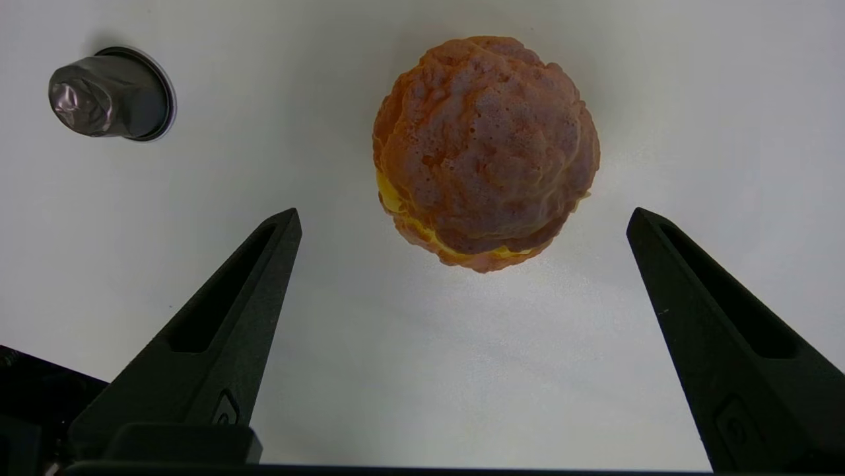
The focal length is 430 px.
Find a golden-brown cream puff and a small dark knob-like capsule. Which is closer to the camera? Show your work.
Golden-brown cream puff: pixel (485, 149), depth ~ 11.1 cm
Small dark knob-like capsule: pixel (111, 93), depth ~ 14.6 cm
Comparison: 11.1 < 14.6
Closer to the camera: golden-brown cream puff
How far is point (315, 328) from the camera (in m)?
0.209
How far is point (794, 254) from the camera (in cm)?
17.8
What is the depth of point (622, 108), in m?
0.160
